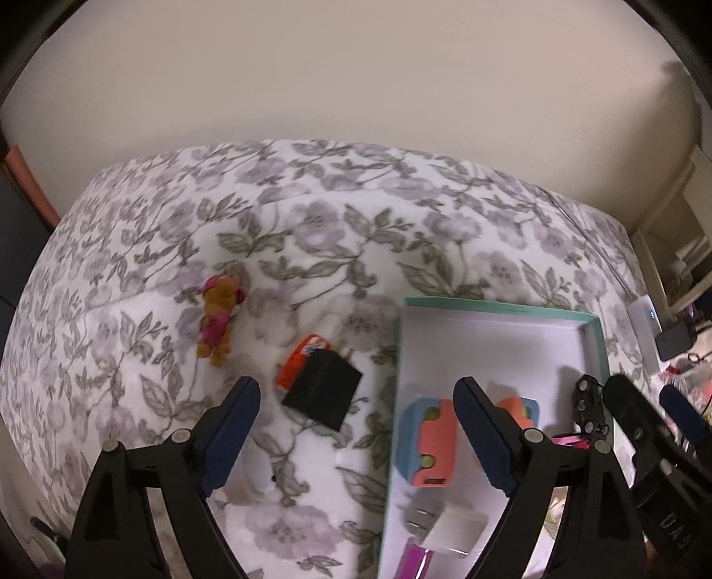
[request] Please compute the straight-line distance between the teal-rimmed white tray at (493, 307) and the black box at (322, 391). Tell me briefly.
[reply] Estimated: 163 mm.
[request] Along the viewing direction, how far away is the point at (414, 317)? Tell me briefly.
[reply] Somewhere near 240 mm.
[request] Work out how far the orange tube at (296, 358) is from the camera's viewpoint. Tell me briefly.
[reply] 210 mm, roughly.
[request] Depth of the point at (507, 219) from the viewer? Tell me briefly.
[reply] Close to 302 mm.
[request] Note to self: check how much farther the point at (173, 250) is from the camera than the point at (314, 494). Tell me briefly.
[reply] 104 mm behind.
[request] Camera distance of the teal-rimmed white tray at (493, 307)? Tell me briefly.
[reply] Somewhere near 223 mm.
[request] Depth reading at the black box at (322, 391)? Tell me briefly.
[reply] Around 178 mm.
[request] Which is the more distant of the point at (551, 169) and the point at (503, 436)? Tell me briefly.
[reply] The point at (551, 169) is further.
